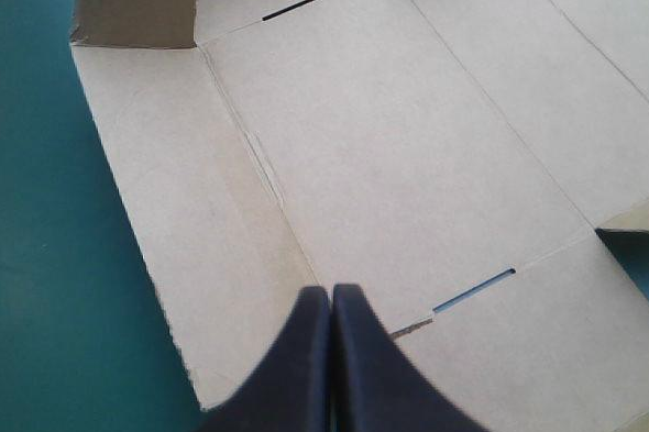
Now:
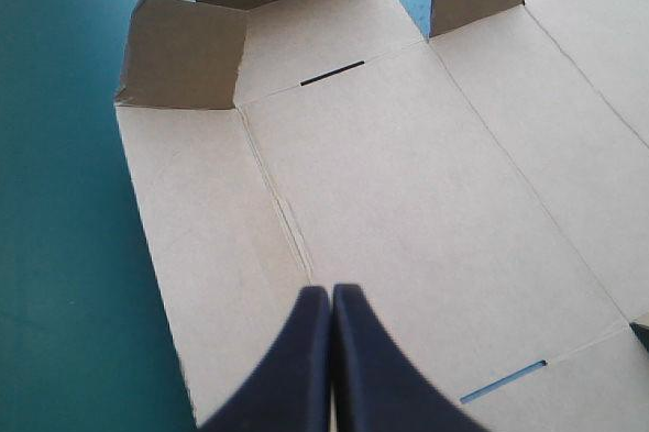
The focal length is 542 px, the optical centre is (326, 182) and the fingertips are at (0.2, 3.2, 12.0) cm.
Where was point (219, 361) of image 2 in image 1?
[194, 285]
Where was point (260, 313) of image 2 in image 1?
[233, 240]
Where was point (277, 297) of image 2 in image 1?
[250, 225]
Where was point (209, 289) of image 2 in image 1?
[180, 219]
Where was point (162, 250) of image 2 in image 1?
[129, 184]
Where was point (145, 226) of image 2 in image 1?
[111, 163]
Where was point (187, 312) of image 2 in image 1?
[160, 241]
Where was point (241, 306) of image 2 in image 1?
[214, 234]
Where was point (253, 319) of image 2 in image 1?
[227, 246]
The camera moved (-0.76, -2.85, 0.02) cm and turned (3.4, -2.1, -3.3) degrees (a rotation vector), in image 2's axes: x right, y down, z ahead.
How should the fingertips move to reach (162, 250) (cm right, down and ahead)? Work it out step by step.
In image 1: (129, 184)
Lens distortion: small
Corrected for the turn = (129, 184) rotated by (-3.4, 2.1, 3.3) degrees = (150, 205)
Disparity in y = 205 - 250 = -45 px
Pixels from centre = 205 - 182 = 23 px
Depth = (focal length * move down - pixels from centre * move ahead) / disparity = (542 * (-2.85) - 23 * 0.02) / (-45) = (-1544.7 - 0.46) / (-45) = -1545.16 / (-45) = 34.3 cm
Right of the camera = (x - centre x) * depth / focal length = (162 - 326) * 34.3 / 542 = -10.4 cm
Down from the camera = (y - centre y) * depth / focal length = (250 - 182) * 34.3 / 542 = 4.3 cm
From the fingertips = (right, down, depth) - fingertips = (-10.4, 4.3, 34.3) - (0.2, 3.2, 12.0) = (-10.6, 1.1, 22.3) cm
Between the fingers? no
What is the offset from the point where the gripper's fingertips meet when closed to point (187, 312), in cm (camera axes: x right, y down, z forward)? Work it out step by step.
In image 1: (160, 241)
Lens distortion: small
Corrected for the turn = (160, 241) rotated by (-3.4, 2.1, 3.3) degrees = (176, 264)
Disparity in y = 264 - 312 = -48 px
Pixels from centre = 264 - 182 = 82 px
Depth = (focal length * move down - pixels from centre * move ahead) / disparity = (542 * (-2.85) - 82 * 0.02) / (-48) = (-1544.7 - 1.64) / (-48) = -1546.34 / (-48) = 32.2 cm
Right of the camera = (x - centre x) * depth / focal length = (187 - 326) * 32.2 / 542 = -8.3 cm
Down from the camera = (y - centre y) * depth / focal length = (312 - 182) * 32.2 / 542 = 7.7 cm
From the fingertips = (right, down, depth) - fingertips = (-8.3, 7.7, 32.2) - (0.2, 3.2, 12.0) = (-8.5, 4.5, 20.2) cm
Between the fingers? no
